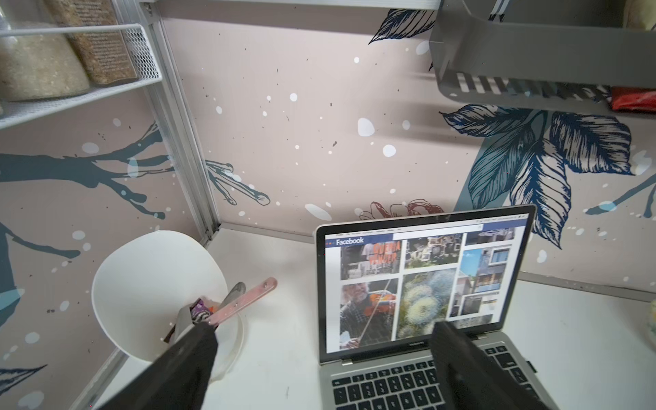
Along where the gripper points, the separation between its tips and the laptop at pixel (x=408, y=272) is 169 millimeters.
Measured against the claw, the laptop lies right.
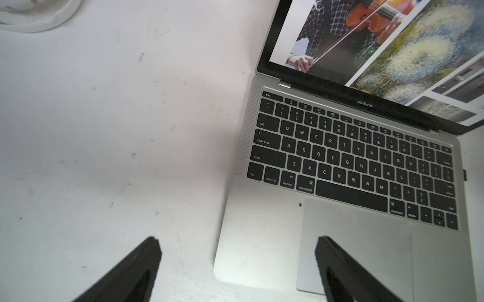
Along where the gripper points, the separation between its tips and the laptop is 163 millimeters.
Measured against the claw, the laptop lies right.
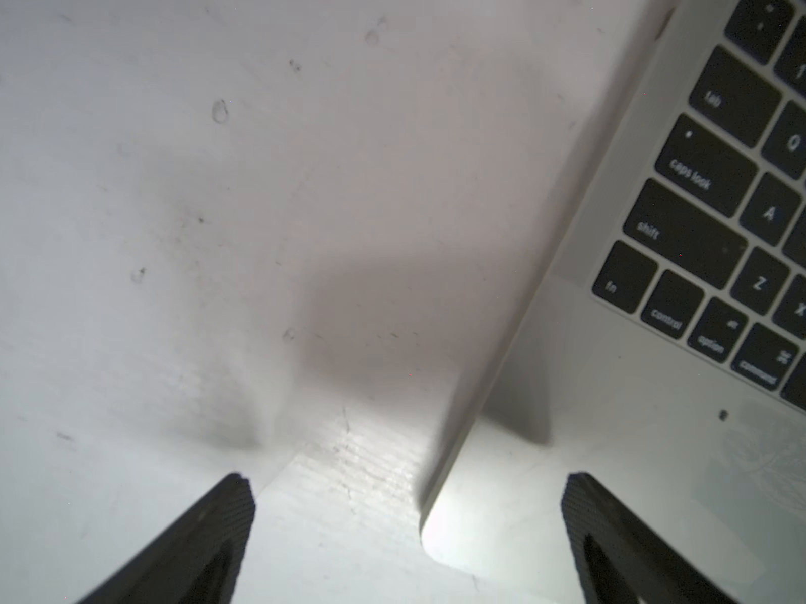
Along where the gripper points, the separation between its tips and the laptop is 28 millimeters.
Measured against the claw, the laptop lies right.
